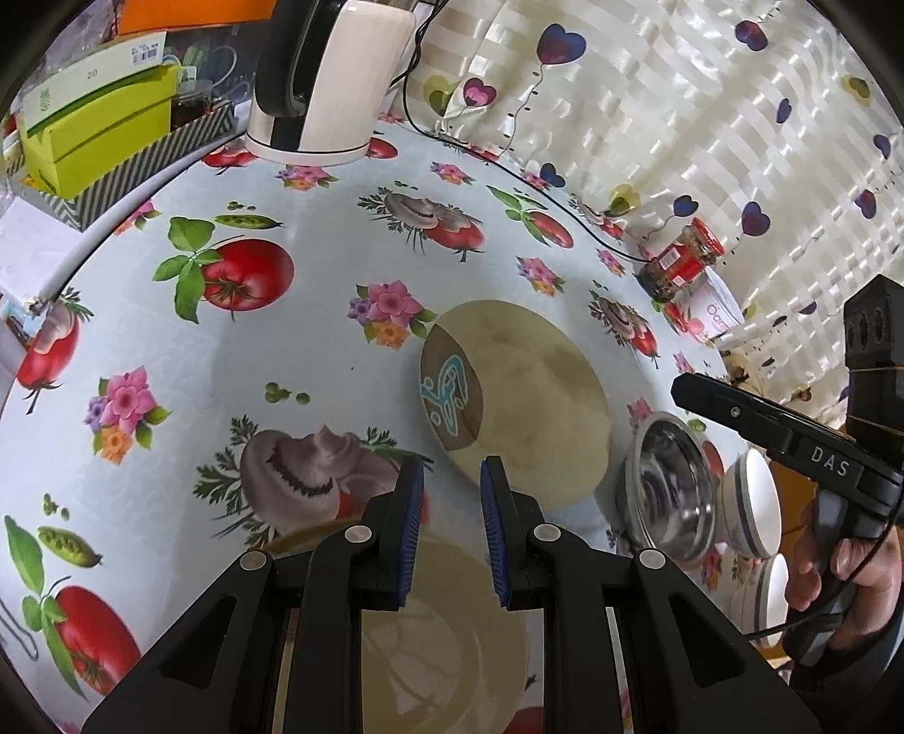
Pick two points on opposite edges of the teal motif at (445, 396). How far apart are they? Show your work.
Physical span: about 3.9 cm
Edges: (440, 369), (453, 436)
Span in the image = sqrt((453 - 440)^2 + (436 - 369)^2) = 68 px
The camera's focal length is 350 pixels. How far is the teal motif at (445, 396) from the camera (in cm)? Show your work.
Depth = focal length * physical span / span in the image = 350 * 3.9 / 68 = 20.1 cm
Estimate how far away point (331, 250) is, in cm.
23.2
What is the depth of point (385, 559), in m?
0.07
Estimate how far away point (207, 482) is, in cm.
13.4
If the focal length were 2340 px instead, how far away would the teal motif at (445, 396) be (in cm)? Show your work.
Depth = focal length * physical span / span in the image = 2340 * 3.9 / 68 = 134.2 cm
